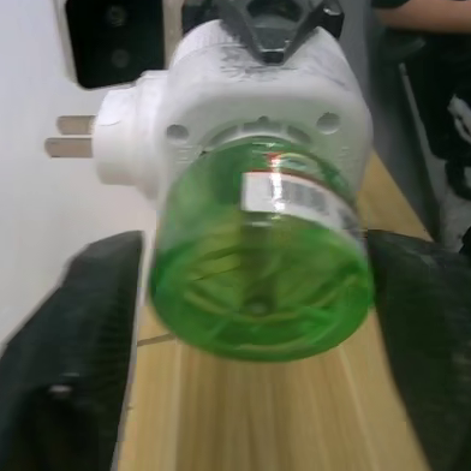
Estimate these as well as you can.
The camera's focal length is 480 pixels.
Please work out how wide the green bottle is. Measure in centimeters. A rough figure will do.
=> 4 cm
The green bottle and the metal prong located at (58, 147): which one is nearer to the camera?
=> the green bottle
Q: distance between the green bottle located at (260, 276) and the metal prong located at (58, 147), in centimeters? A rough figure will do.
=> 9 cm
